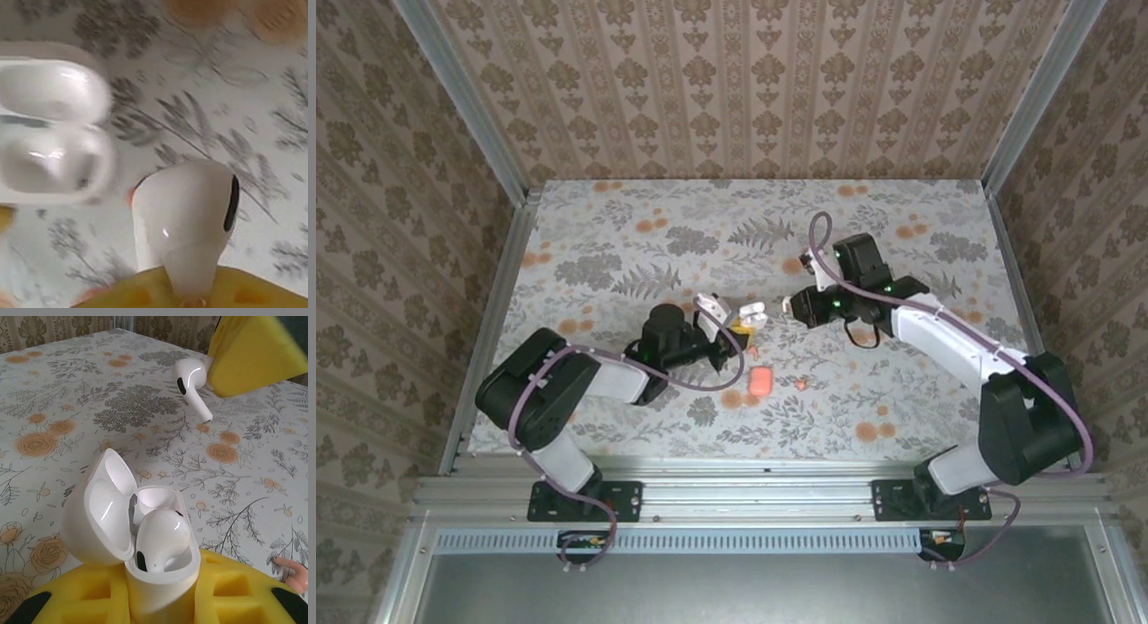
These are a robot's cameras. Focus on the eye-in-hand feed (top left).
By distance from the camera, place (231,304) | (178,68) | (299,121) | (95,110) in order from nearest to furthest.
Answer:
(231,304) < (95,110) < (299,121) < (178,68)

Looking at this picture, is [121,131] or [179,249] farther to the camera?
[121,131]

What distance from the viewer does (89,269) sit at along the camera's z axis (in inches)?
10.40

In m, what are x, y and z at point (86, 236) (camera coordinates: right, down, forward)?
(-0.030, 0.037, 0.266)

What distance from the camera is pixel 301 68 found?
0.23 m

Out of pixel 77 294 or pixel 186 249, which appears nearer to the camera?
pixel 186 249

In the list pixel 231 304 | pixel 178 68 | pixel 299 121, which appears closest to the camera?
pixel 231 304

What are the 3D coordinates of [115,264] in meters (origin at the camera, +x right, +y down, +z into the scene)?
(-0.017, 0.048, 0.258)

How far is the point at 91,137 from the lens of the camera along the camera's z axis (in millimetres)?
147

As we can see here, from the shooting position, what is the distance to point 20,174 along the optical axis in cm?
14.8

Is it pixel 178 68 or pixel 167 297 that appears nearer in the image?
pixel 167 297

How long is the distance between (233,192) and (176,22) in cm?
17.8

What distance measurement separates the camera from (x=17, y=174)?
0.15 m

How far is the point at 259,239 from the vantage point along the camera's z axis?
22.7 cm

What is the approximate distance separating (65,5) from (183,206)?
22.3cm

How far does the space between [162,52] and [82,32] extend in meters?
0.05

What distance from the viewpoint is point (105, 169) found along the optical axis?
147mm

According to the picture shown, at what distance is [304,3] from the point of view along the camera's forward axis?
0.743ft

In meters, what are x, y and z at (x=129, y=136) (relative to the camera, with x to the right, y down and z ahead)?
(-0.011, -0.009, 0.261)

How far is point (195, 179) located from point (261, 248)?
0.15 metres

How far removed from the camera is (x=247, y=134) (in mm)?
234

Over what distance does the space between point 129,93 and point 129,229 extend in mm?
62
